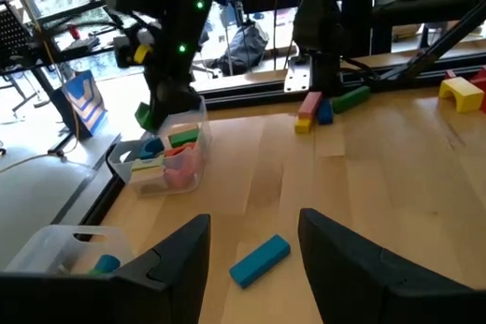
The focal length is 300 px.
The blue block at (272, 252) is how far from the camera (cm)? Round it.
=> 36
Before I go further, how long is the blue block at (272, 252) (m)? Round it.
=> 0.08
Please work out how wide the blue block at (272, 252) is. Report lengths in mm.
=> 26
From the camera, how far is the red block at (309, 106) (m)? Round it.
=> 0.55
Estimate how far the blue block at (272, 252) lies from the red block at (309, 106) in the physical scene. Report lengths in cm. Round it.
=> 31
